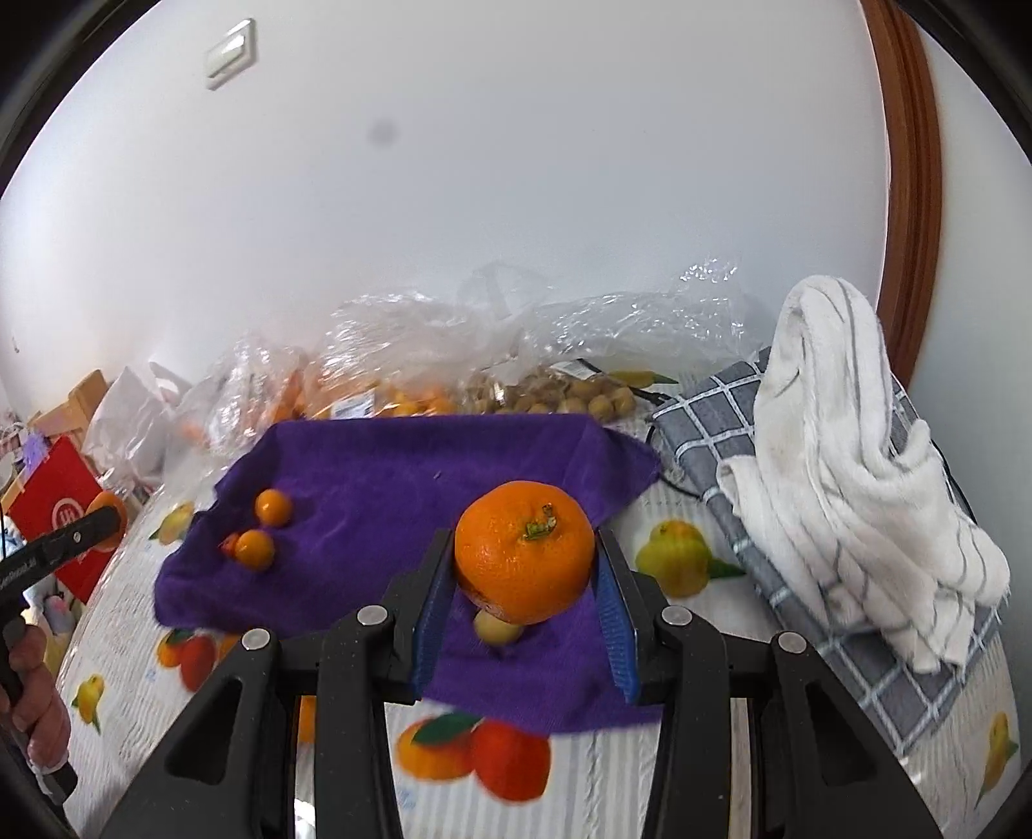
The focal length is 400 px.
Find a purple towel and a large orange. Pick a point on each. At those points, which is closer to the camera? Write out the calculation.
Purple towel: at (371, 488), depth ≈ 31.9 cm
Large orange: at (524, 540), depth ≈ 9.9 cm
Compare the depths: 9.9 < 31.9
Answer: large orange
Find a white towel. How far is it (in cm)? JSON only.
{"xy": [862, 528], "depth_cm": 15.4}
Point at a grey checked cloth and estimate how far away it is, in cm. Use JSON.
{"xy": [707, 426], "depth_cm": 27.7}
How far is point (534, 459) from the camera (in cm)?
31.3
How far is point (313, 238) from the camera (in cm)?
37.2
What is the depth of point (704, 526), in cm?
25.8
